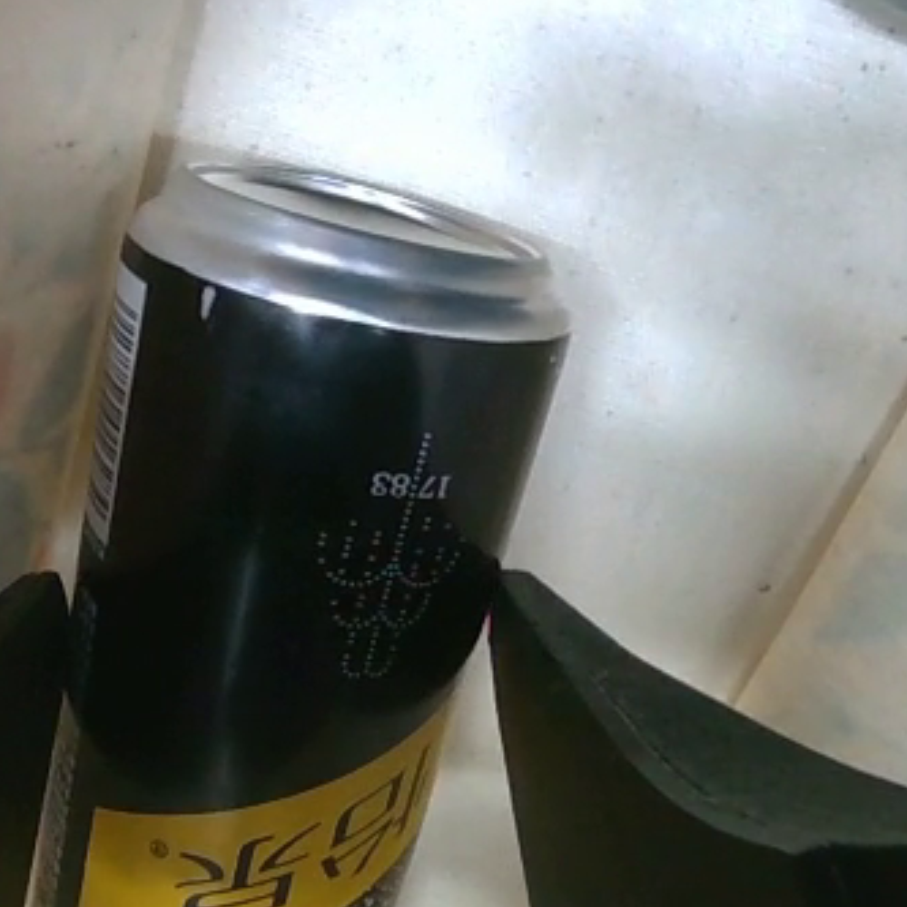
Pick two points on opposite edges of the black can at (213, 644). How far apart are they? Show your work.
Real span ~ 4.8 cm
Edges: (76, 624), (453, 679)
Span in the image = sqrt((453 - 76)**2 + (679 - 624)**2) = 381 px
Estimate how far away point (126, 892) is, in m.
0.14
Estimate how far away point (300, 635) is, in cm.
12.1
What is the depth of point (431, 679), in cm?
13.5
